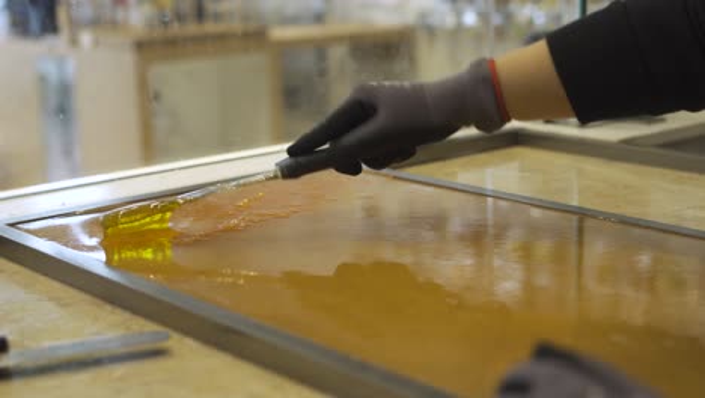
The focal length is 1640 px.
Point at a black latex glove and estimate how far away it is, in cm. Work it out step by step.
Position in the image: (402, 119)
Opposite edges: (288, 153), (494, 92)
Size in the image = √((494 - 288)² + (153 - 92)²) = 215 px
Physical size ≈ 18.9 cm
Distance = focal length · physical size / size in the image = 1640 · 18.9 / 215 = 144.2 cm
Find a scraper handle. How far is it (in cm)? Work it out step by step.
Position in the image: (305, 165)
Opposite edges: (277, 169), (333, 159)
Size in the image = √((333 - 277)² + (169 - 159)²) = 57 px
Physical size ≈ 5.0 cm
Distance = focal length · physical size / size in the image = 1640 · 5.0 / 57 = 143.9 cm
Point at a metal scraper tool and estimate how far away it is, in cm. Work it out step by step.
Position in the image: (170, 204)
Opposite edges: (104, 228), (330, 156)
Size in the image = √((330 - 104)² + (228 - 156)²) = 237 px
Physical size ≈ 21.1 cm
Distance = focal length · physical size / size in the image = 1640 · 21.1 / 237 = 146.0 cm
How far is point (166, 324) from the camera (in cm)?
126.5
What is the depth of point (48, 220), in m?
1.51
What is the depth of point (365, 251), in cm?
141.0
